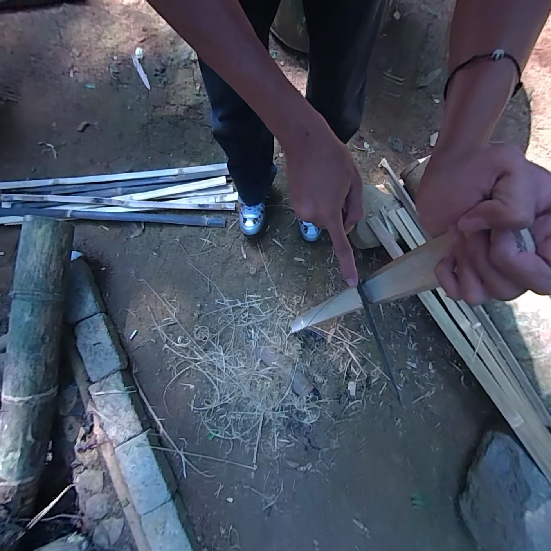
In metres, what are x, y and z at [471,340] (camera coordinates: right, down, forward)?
(0.575, 0.191, 0.830)

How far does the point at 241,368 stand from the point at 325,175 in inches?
31.78

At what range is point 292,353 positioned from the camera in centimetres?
98.0

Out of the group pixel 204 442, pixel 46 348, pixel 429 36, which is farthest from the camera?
pixel 429 36

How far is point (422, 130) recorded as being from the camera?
44.62 inches

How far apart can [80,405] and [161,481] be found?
35.3cm

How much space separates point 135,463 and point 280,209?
962mm

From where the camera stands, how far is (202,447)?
37.12 inches

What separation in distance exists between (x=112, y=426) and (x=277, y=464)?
1.782 ft

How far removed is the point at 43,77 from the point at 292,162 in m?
1.53

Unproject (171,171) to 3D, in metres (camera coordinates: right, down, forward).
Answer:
(-0.411, -0.413, 1.119)

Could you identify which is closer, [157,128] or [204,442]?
[204,442]

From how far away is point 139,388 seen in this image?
3.128 ft

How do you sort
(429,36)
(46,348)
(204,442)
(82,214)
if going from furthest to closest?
(429,36) > (82,214) > (204,442) > (46,348)

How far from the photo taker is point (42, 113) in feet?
3.86

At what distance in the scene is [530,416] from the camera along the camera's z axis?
0.79 m

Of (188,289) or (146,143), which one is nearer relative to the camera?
(188,289)

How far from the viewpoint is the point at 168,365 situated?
0.99 meters

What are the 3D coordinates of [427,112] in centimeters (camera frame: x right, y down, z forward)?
(61.4, -65.9, 114.1)

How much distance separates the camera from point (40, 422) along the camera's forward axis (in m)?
0.82

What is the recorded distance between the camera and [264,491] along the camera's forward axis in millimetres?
925

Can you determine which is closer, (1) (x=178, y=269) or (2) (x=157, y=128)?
(1) (x=178, y=269)

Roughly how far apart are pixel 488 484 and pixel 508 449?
0.11 meters
